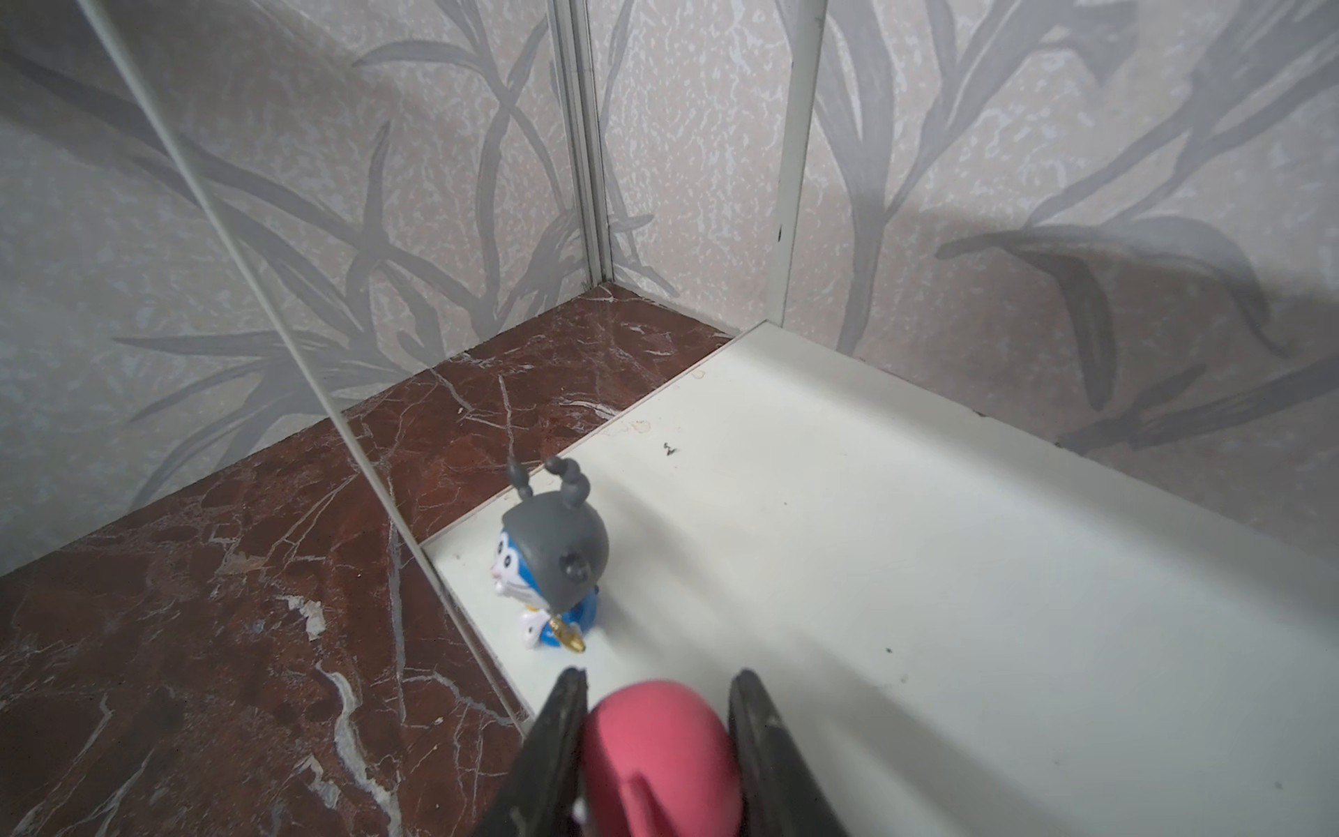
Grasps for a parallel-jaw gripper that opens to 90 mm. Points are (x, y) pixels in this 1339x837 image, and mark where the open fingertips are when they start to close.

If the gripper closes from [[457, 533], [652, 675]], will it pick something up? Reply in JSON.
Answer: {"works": true}

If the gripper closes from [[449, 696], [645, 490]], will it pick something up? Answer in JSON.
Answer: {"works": true}

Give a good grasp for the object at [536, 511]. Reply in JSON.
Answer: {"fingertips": [[489, 652], [600, 504]]}

